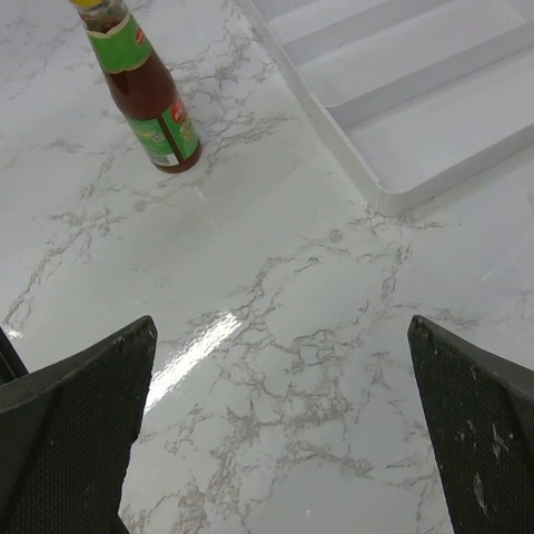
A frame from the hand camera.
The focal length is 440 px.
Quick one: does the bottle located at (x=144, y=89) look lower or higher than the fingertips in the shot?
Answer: Higher
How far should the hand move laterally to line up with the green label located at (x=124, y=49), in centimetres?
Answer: 11.3 centimetres to the left
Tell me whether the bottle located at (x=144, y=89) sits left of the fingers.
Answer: Yep
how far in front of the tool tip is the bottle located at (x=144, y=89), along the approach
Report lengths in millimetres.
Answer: 248 millimetres
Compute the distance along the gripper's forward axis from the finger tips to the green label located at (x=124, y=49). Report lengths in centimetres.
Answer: 24.0 centimetres
